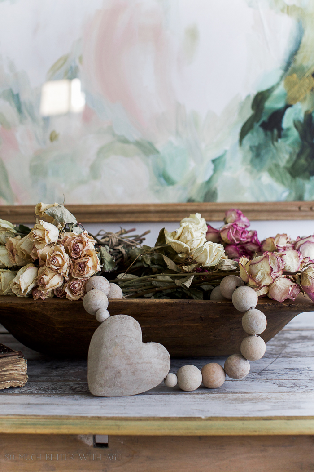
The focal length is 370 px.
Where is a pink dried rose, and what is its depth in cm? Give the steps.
Location: (261, 271)
Endpoints: (240, 276), (284, 264)
Apparent size = √((284 - 240)² + (276 - 264)²) = 46 px
True size ≈ 6.7 cm
Distance = focal length · true size / apparent size = 370 · 6.7 / 46 = 53.9 cm
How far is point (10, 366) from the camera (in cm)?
54.3
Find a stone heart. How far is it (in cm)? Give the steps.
Location: (124, 359)
Endpoints: (92, 338), (160, 381)
Apparent size = √((160 - 92)² + (381 - 338)²) = 80 px
True size ≈ 11.0 cm
Distance = focal length · true size / apparent size = 370 · 11.0 / 80 = 50.9 cm
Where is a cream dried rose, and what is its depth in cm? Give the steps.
Location: (185, 238)
Endpoints: (165, 239), (205, 237)
Apparent size = √((205 - 165)² + (239 - 237)²) = 40 px
True size ≈ 6.4 cm
Distance = focal length · true size / apparent size = 370 · 6.4 / 40 = 59.2 cm
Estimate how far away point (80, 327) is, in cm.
58.3
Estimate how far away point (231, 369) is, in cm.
52.6
